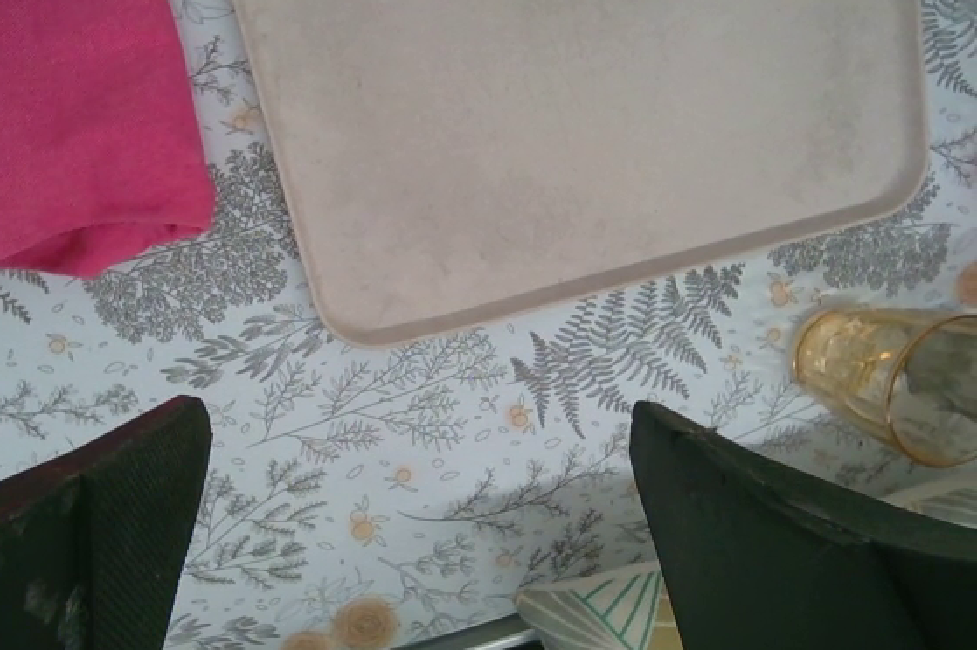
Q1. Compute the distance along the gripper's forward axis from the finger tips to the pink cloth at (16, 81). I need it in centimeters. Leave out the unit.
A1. 19.7

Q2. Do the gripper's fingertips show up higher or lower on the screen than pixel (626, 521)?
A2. higher

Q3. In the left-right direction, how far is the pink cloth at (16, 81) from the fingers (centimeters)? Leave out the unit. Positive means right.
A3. -18.1

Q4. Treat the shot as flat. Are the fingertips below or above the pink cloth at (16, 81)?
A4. below

